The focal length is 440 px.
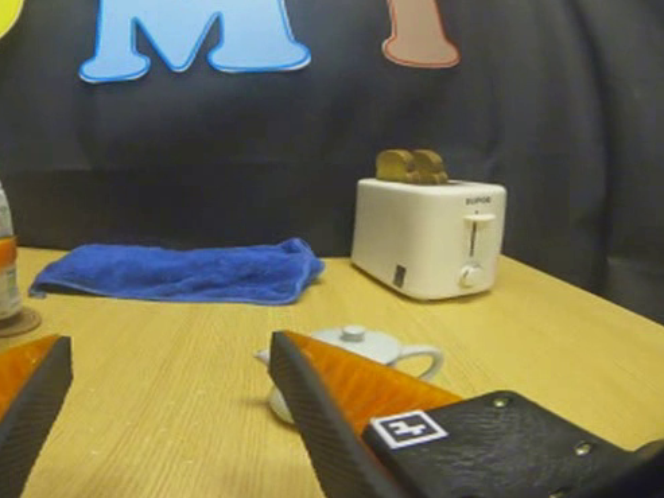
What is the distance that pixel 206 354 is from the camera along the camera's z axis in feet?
1.140

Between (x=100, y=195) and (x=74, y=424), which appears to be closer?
(x=74, y=424)

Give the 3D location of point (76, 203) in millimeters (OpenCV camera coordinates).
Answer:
(-405, -77, 589)

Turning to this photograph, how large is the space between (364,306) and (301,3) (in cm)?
52.0

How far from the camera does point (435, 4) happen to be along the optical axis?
638 millimetres

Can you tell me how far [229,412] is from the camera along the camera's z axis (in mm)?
266

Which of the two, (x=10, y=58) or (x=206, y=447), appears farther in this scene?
(x=10, y=58)

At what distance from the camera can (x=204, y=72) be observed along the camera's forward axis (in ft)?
1.888

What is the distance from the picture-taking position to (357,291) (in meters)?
0.550

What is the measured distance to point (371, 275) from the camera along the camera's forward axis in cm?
61.1

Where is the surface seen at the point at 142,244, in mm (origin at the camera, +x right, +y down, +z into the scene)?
(-300, -5, 632)

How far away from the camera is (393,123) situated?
2.184 ft

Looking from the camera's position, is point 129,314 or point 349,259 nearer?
point 129,314

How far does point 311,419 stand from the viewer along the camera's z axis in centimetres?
11.4

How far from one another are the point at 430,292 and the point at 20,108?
2.278 feet

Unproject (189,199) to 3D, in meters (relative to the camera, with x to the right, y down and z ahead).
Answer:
(-0.218, -0.085, 0.625)

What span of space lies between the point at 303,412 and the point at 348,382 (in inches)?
0.63

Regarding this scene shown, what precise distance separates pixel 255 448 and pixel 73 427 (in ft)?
0.370

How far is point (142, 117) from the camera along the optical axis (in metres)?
0.572

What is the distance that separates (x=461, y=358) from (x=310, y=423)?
0.913 feet

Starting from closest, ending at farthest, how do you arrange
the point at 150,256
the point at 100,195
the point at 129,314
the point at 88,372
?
the point at 88,372 → the point at 129,314 → the point at 150,256 → the point at 100,195

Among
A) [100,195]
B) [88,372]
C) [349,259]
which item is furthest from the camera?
[349,259]

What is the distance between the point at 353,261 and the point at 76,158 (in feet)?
1.570
